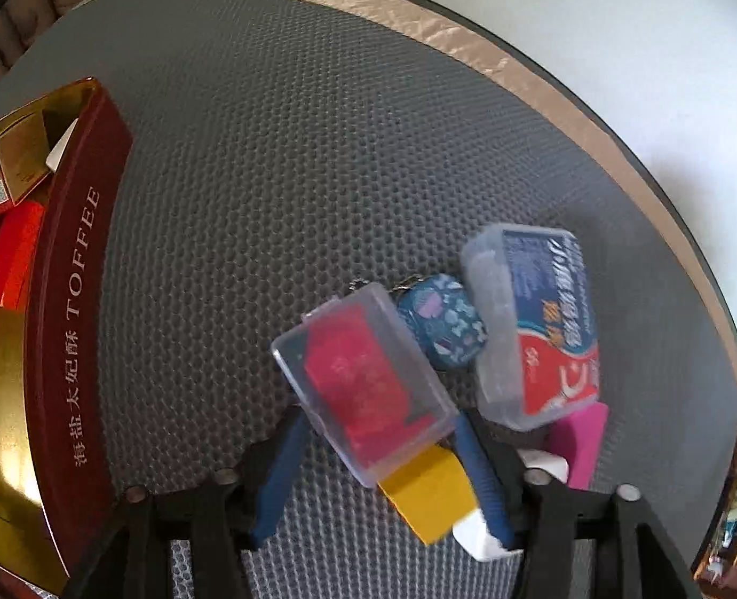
Question: At which pixel can you see a red insert, and how far away, in centimeters? Write "null" for anything that's not in the picture.
Answer: (365, 383), 11.6 cm

Question: Which of these is closer to the viewer: pixel (557, 386) or pixel (517, 95)?
Answer: pixel (557, 386)

Question: distance pixel (292, 95) and pixel (585, 465)
Answer in centimeters. Just the number.
Answer: 26.2

Question: What distance is the yellow block at (428, 494) from the camera at? Answer in centimeters. Just the number. Write "null" for anything that's not in the picture.
Answer: 11.5

